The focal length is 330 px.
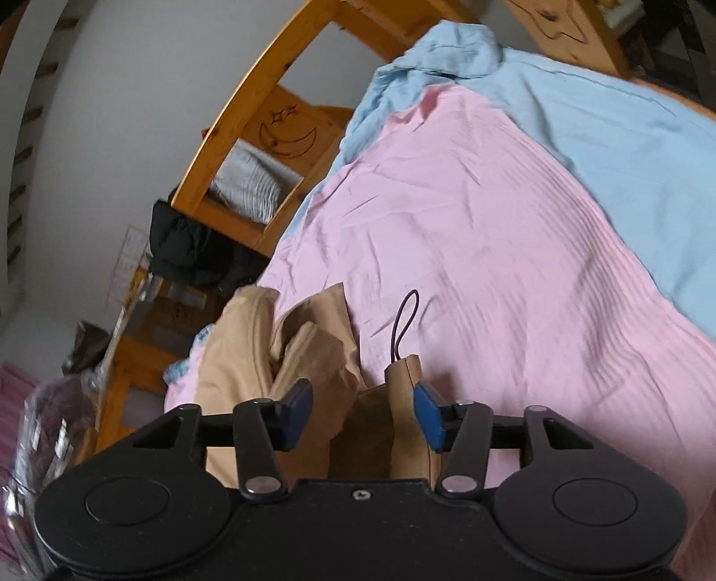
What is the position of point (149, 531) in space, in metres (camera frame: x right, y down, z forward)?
(-0.035, 0.037, 0.037)

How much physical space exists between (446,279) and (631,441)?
19.0cm

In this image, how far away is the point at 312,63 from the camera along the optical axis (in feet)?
5.53

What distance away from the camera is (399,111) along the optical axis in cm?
43.3

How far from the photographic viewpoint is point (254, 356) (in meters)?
0.16

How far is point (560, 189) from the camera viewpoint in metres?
0.19

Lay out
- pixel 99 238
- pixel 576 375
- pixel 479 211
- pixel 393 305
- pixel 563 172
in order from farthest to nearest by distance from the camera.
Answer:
pixel 99 238
pixel 393 305
pixel 479 211
pixel 563 172
pixel 576 375

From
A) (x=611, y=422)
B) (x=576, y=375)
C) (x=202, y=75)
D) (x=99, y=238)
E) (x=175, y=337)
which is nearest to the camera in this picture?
(x=611, y=422)

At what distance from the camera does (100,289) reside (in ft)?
8.26

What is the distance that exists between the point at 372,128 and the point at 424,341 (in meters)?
0.38

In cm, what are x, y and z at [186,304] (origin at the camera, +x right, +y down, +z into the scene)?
(-66.1, -0.8, 113.4)

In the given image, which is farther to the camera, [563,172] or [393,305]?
[393,305]

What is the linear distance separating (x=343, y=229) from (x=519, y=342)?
0.32 m

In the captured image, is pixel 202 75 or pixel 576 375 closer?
pixel 576 375

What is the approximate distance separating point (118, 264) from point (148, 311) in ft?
6.78

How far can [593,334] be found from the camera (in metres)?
0.14

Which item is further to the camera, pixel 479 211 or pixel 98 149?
pixel 98 149

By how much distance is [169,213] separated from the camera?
908mm

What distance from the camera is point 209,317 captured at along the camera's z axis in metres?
1.18

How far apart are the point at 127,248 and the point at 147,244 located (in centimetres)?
22.3

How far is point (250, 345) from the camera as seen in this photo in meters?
0.16

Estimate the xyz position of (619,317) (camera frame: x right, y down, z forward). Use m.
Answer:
(0.136, 0.006, 0.137)

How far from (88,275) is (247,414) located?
3475 millimetres
